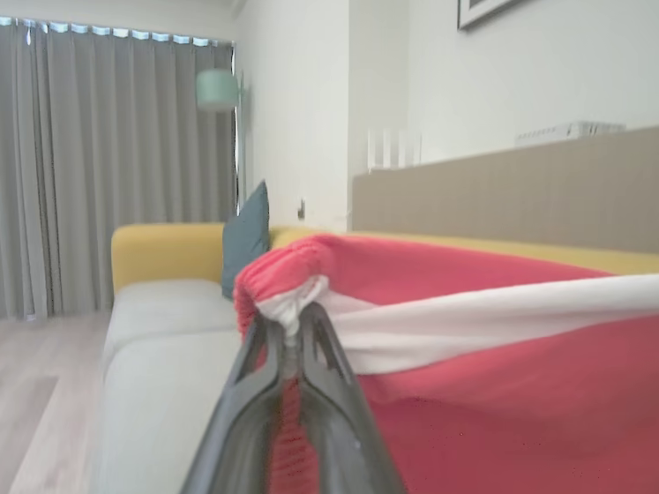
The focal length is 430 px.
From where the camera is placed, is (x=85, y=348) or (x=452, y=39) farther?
(x=85, y=348)

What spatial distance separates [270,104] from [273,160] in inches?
13.75

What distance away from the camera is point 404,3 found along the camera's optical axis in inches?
72.43

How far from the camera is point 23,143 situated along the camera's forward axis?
2819mm

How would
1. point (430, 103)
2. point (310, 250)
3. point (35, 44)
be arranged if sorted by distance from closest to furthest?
point (310, 250)
point (430, 103)
point (35, 44)

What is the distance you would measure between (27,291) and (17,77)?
4.866 feet

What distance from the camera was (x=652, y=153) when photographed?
0.788 metres

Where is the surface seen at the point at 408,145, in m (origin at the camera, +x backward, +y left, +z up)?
(-1.810, -0.311, 0.407)

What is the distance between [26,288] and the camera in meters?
2.849

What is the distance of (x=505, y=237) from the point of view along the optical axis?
1081mm

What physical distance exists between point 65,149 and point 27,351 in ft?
5.035

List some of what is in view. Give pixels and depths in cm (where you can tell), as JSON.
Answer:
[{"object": "garment", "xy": [562, 400]}, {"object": "white band", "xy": [516, 318]}, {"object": "teal cushion", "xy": [246, 238], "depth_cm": 174.0}]

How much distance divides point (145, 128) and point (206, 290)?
5.968 feet

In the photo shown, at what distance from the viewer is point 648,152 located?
793 millimetres

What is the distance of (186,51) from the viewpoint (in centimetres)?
332.8

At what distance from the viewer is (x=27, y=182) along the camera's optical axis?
111.61 inches

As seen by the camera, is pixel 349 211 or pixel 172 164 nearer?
pixel 349 211

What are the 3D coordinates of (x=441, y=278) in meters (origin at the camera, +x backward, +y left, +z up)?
(-0.126, -0.032, -0.009)
